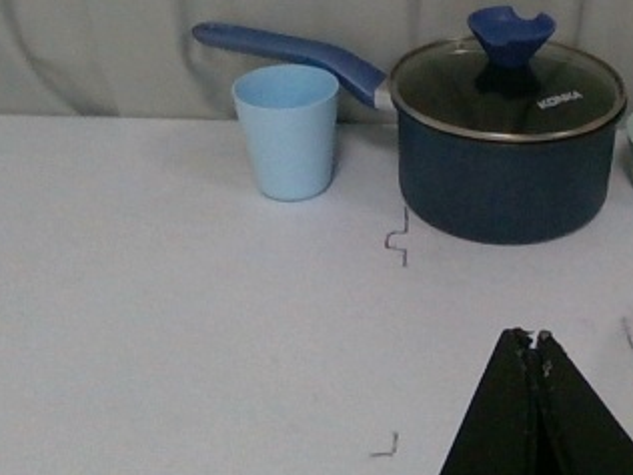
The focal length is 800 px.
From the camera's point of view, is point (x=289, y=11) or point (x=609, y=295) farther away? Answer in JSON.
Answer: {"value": "point (x=289, y=11)"}
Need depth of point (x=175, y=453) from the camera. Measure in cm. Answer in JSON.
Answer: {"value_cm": 43.1}
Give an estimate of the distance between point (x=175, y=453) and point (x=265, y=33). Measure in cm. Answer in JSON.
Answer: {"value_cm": 33.7}
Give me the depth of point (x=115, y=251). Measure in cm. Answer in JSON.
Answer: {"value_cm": 57.7}
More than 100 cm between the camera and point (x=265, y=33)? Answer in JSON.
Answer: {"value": false}
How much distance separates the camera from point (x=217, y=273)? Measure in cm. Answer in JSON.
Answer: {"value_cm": 55.0}
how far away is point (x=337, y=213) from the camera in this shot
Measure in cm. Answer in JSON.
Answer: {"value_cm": 59.6}
